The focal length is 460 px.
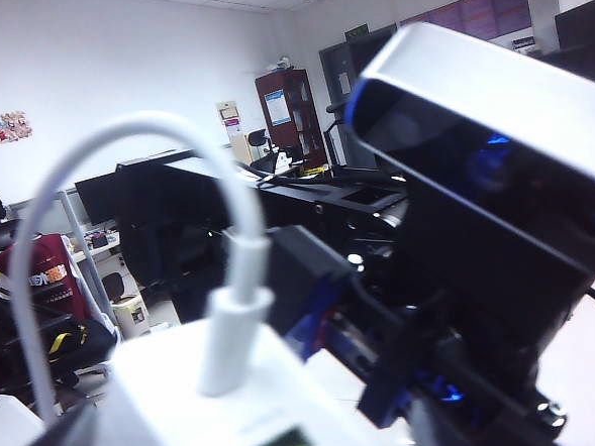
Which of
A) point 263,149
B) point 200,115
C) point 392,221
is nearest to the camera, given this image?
point 392,221

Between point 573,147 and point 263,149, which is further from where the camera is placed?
point 263,149

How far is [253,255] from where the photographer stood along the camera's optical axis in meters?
0.073

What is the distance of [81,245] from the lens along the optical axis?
10.127 feet

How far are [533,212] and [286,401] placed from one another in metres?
0.061

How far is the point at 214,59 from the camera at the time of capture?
5671 mm

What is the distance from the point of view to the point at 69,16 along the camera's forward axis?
4.322m

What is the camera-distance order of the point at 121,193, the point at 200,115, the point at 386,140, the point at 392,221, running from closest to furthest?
1. the point at 386,140
2. the point at 392,221
3. the point at 121,193
4. the point at 200,115

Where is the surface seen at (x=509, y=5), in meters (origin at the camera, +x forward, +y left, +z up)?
(5.639, -2.580, 2.648)

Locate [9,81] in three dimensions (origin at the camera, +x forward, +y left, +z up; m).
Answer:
(3.830, 2.378, 1.172)

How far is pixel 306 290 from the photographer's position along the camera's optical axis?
140 mm

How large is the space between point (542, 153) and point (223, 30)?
634.5 centimetres

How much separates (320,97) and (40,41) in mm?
3782

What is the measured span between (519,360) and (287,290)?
2.75 inches

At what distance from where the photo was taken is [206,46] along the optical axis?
5594 millimetres

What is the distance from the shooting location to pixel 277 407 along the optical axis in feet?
0.267

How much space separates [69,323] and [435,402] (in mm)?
2266

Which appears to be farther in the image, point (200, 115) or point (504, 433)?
point (200, 115)

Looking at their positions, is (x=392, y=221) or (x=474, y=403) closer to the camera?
(x=474, y=403)

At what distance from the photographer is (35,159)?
12.785 ft

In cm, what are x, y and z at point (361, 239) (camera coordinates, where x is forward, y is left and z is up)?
(23.2, -3.2, -0.8)

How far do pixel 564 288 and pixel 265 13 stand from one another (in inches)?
280.00

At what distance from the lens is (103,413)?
0.272 ft
